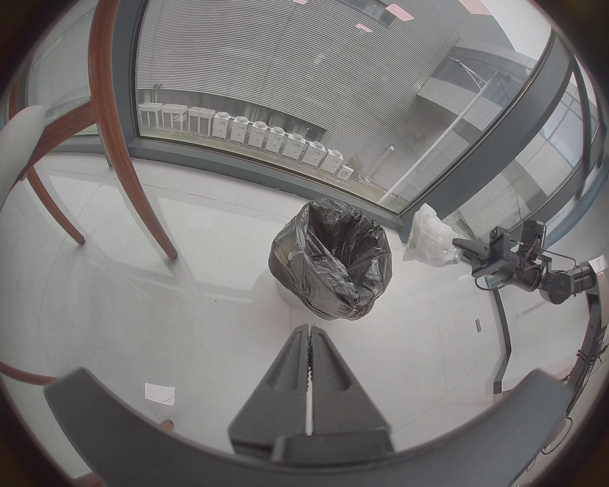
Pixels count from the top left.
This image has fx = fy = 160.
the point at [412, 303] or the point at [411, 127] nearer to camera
The point at [411, 127].

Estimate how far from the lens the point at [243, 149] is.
23.8 inches.

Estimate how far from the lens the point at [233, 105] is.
17.6 inches.

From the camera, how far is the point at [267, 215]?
22.6 inches.

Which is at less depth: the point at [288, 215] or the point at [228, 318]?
The point at [228, 318].

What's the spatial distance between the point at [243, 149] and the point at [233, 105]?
7.4 inches.

